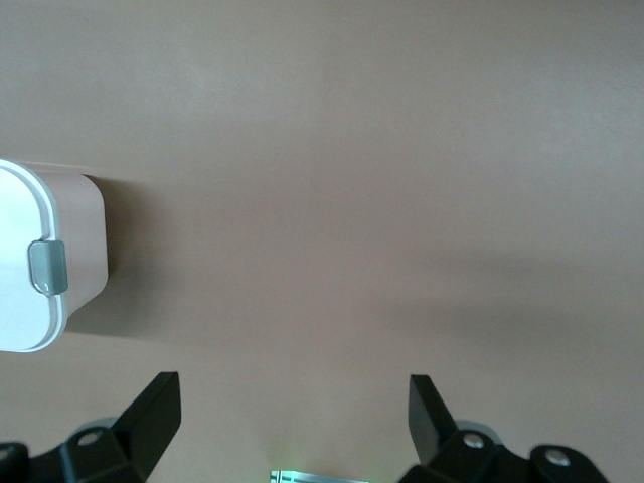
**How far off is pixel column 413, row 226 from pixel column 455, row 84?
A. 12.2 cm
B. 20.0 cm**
B. 20.0 cm

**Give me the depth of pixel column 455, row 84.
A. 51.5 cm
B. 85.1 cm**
A. 51.5 cm

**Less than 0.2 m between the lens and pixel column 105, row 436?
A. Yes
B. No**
A. Yes

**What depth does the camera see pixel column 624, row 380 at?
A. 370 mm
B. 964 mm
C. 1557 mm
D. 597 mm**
D. 597 mm

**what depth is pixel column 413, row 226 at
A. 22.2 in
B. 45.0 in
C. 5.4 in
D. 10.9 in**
A. 22.2 in

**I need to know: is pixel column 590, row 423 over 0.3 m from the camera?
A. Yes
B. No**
A. Yes

